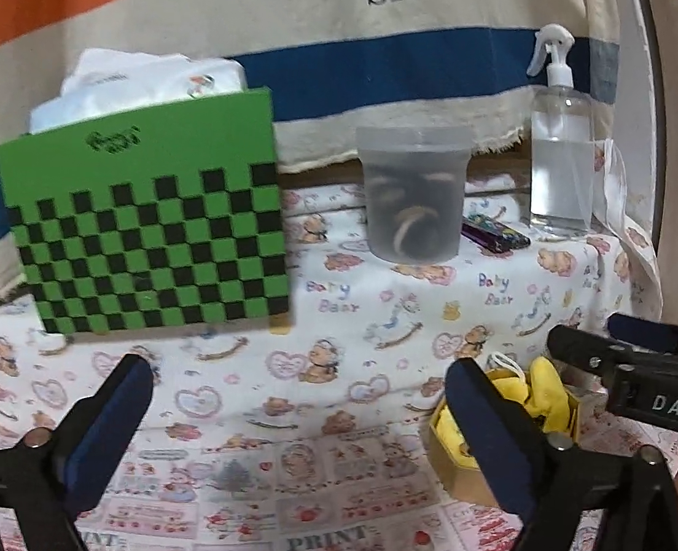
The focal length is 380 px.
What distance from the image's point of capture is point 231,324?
0.248m

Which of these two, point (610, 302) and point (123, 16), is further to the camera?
point (610, 302)

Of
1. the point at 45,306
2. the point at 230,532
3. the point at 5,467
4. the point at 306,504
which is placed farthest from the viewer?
the point at 306,504

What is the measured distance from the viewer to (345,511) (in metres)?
0.234

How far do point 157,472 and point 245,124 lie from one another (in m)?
0.275

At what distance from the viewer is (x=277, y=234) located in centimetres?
20.8

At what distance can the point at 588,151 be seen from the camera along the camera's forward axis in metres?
0.303

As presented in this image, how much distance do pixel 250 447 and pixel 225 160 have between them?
0.235 metres

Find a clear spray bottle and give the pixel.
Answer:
[558, 163]

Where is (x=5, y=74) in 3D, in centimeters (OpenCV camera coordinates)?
(-24.1, -14.6, 16.4)

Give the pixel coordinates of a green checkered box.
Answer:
[150, 236]

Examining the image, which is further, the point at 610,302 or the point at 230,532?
the point at 610,302

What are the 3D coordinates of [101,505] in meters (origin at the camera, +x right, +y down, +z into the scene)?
(-0.178, 0.187, 0.212)

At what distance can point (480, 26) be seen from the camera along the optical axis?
0.262m

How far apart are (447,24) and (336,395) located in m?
0.324

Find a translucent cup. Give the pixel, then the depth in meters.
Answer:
[411, 199], 0.270 meters

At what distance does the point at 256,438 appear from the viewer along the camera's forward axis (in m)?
0.294

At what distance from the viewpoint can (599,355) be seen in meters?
0.152

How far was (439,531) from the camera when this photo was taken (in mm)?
210

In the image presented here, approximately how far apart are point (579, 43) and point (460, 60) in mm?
139
